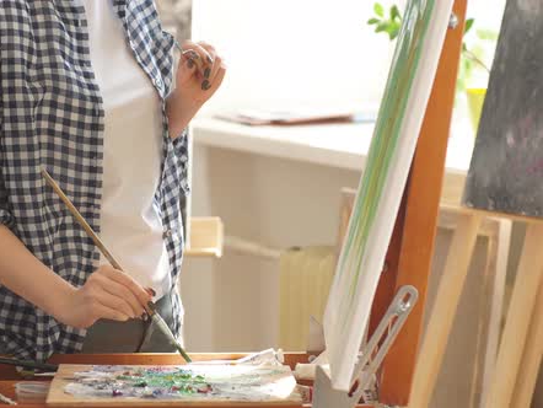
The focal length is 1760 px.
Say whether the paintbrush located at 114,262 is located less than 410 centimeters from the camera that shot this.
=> yes
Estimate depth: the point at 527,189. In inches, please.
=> 102.6 inches
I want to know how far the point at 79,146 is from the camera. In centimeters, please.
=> 214.8 centimeters
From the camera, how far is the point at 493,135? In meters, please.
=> 2.656 meters
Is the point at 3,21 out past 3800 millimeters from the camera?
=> no
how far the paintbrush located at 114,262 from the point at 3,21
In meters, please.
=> 0.320 meters
